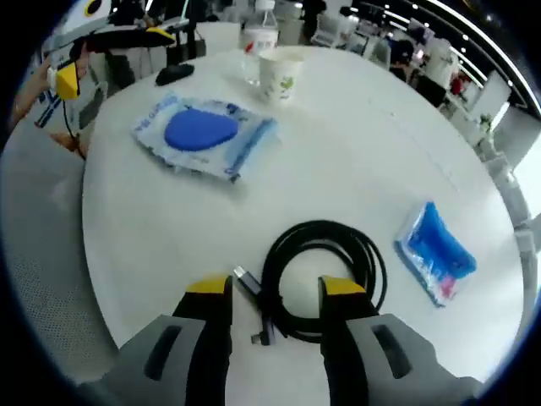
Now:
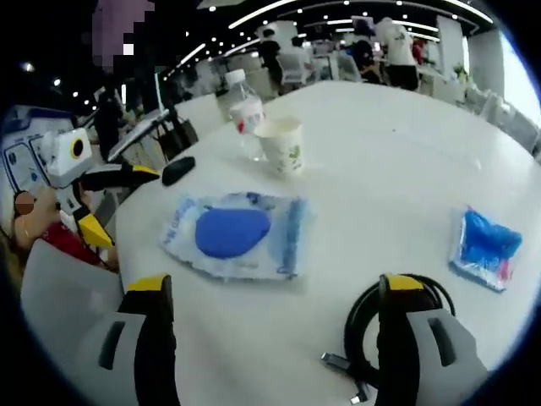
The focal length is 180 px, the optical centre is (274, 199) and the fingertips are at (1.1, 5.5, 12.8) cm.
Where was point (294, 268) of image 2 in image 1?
[239, 169]
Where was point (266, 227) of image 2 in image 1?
[232, 133]
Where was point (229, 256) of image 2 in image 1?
[188, 150]
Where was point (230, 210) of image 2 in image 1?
[207, 112]
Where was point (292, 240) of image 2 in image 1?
[249, 146]
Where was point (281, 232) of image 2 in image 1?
[244, 141]
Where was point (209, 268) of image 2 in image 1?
[166, 155]
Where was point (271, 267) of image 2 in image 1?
[221, 167]
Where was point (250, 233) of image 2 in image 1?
[216, 134]
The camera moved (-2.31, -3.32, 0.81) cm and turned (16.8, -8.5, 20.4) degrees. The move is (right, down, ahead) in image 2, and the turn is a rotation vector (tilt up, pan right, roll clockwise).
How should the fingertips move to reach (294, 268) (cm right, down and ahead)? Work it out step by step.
Match in image 1: (239, 169)
Lens distortion: too large to triangulate
Depth ≈ 14.7 cm
Right of the camera ≈ 1.8 cm
Down from the camera ≈ 6.0 cm
Offset = (right, down, depth) − fingertips = (1.8, 6.0, 14.7) − (1.1, 5.5, 12.8) = (0.7, 0.5, 1.9) cm
Between the fingers? no
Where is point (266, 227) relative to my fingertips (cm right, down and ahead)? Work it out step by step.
Match in image 1: (232, 133)
Lens distortion: too large to triangulate
Depth ≈ 20.8 cm
Right of the camera = (x − centre x) × depth ÷ focal length = (266 − 274) × 20.8 ÷ 180 = -0.9 cm
Down from the camera = (y − centre y) × depth ÷ focal length = (227 − 199) × 20.8 ÷ 180 = 3.2 cm
Offset = (right, down, depth) − fingertips = (-0.9, 3.2, 20.8) − (1.1, 5.5, 12.8) = (-2.0, -2.3, 8.0) cm
Between the fingers? no
